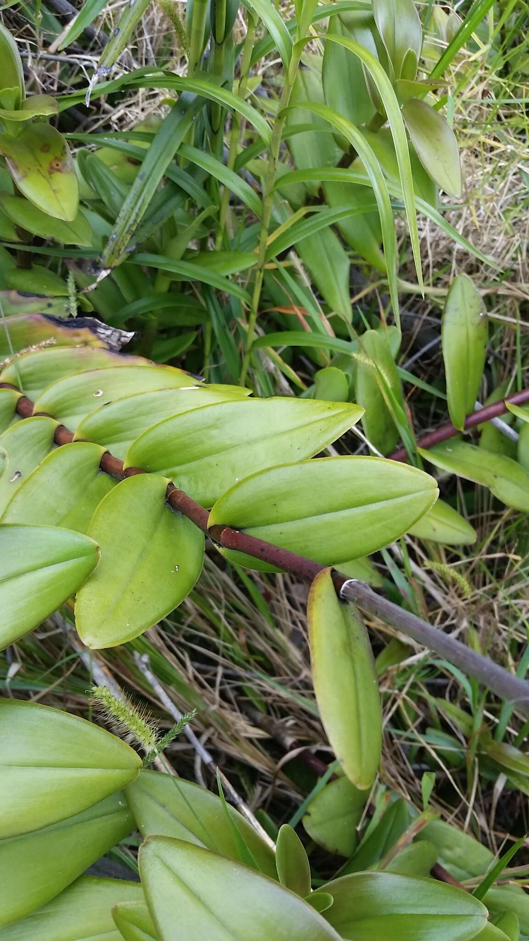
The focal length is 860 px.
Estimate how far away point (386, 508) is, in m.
0.34
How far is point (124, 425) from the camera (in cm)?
42.0
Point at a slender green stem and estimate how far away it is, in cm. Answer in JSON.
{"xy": [268, 203], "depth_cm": 49.6}
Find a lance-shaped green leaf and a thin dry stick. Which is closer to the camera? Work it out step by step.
Lance-shaped green leaf: at (238, 440), depth ≈ 38.3 cm
Thin dry stick: at (199, 748), depth ≈ 47.1 cm
Comparison: 38.3 < 47.1
Closer to the camera: lance-shaped green leaf
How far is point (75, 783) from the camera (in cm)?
34.1
